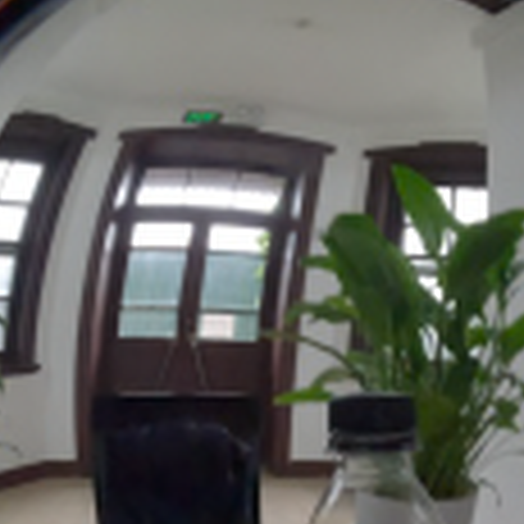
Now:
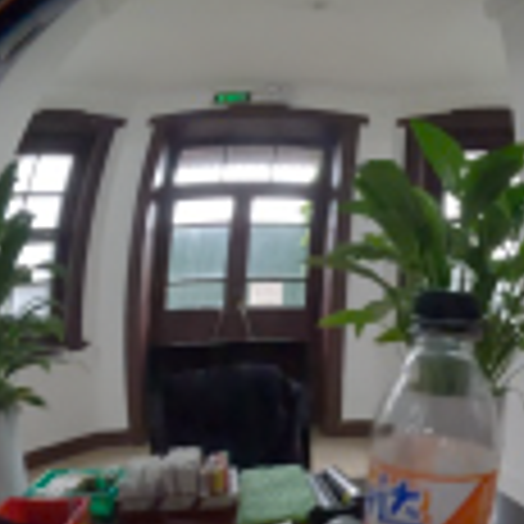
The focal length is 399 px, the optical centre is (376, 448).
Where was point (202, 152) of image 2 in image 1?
[167, 172]
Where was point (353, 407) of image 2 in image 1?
[303, 448]
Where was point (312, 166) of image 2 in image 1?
[273, 194]
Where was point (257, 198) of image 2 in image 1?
[216, 224]
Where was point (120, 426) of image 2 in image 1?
[68, 456]
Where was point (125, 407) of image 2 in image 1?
[73, 437]
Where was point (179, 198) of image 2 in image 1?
[140, 219]
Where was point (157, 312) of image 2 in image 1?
[109, 338]
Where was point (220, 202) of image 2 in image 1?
[180, 226]
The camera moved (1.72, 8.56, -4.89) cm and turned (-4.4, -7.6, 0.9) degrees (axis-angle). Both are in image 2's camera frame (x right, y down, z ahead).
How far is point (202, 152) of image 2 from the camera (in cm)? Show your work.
Same point in image 1: (167, 172)
Lens distortion: too large to triangulate
Depth ≈ 266.2 cm
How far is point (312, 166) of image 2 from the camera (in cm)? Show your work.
Same point in image 1: (273, 194)
Lens distortion: too large to triangulate
Depth ≈ 302.2 cm
